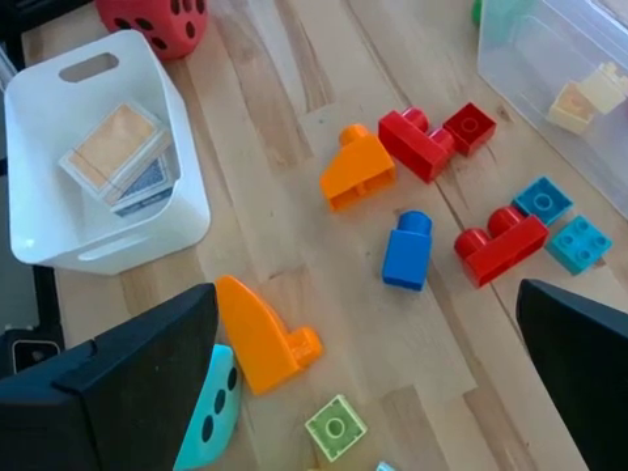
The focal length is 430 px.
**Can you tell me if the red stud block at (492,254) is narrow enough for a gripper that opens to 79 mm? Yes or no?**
Yes.

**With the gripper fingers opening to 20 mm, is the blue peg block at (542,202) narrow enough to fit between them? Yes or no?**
No.

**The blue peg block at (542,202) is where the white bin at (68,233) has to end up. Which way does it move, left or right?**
right

